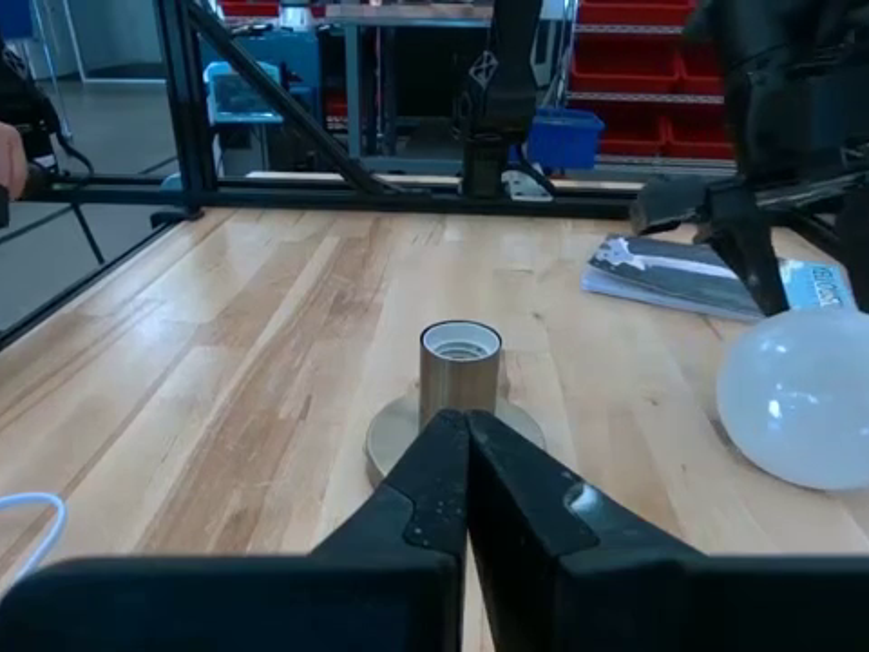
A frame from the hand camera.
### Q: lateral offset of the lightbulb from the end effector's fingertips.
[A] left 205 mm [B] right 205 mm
[B]

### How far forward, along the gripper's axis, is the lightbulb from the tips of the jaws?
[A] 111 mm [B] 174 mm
[B]

